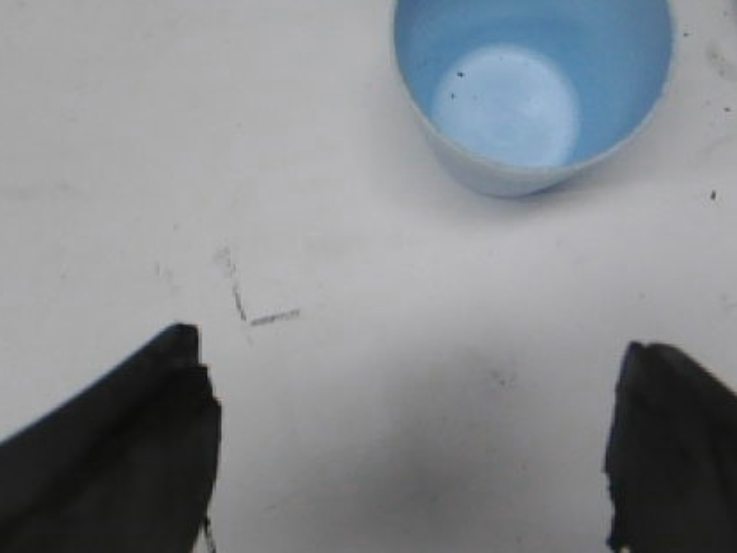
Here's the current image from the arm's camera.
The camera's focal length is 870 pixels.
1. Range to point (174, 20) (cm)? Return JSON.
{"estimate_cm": 31.5}
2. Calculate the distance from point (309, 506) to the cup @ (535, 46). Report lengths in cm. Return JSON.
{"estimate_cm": 17.4}
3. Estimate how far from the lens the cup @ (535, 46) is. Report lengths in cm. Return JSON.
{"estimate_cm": 30.0}
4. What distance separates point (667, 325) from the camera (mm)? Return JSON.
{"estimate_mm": 291}
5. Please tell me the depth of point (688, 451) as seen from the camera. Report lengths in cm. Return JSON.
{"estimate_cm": 9.4}
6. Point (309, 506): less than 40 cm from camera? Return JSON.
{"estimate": true}
